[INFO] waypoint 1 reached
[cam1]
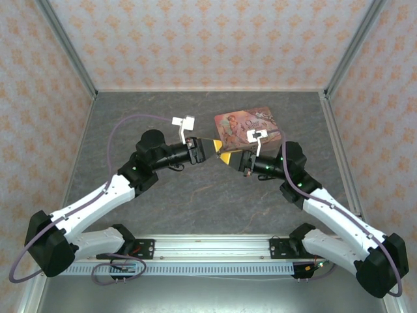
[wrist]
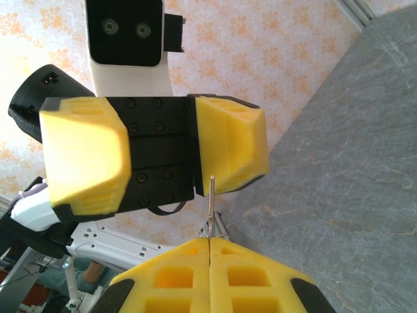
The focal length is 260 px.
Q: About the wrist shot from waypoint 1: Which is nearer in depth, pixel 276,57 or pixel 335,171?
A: pixel 335,171
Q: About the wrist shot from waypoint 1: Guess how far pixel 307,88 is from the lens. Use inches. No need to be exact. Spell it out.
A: thirty inches
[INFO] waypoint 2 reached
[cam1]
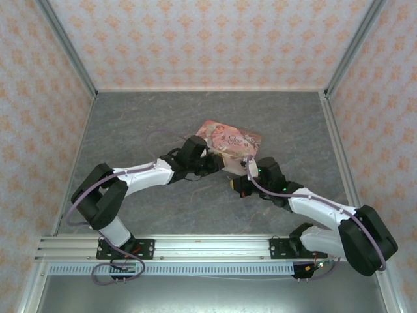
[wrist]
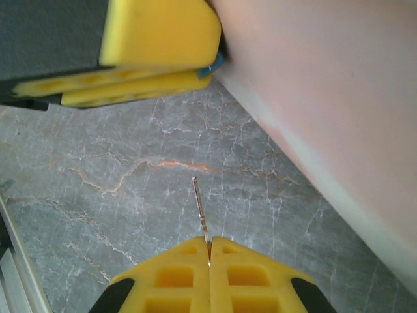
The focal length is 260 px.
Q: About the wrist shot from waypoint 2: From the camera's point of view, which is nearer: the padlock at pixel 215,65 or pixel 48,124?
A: the padlock at pixel 215,65
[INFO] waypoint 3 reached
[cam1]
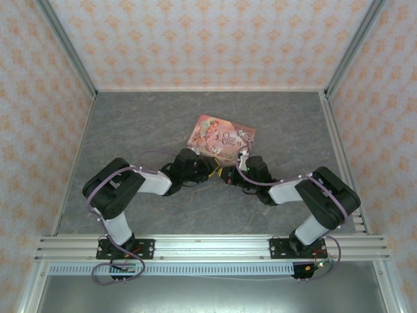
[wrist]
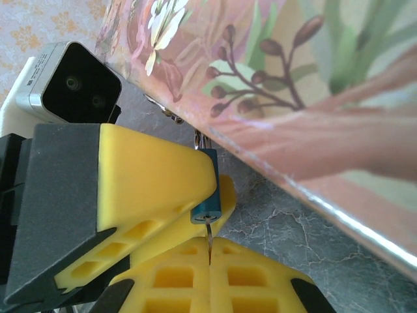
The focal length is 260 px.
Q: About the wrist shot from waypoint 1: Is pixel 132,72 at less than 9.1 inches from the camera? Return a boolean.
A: true
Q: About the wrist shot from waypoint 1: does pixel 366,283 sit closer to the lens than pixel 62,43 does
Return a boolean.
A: true
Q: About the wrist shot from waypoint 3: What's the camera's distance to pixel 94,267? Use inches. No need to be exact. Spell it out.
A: three inches
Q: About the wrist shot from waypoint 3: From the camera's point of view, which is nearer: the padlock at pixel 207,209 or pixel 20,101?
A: the padlock at pixel 207,209
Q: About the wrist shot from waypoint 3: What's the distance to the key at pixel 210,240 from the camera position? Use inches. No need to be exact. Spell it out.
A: three inches
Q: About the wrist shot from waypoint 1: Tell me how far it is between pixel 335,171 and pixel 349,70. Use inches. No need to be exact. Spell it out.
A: twelve inches
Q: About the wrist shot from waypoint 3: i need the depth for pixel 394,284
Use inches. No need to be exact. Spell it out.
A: four inches
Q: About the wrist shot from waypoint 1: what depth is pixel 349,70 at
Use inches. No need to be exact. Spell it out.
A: twenty-five inches
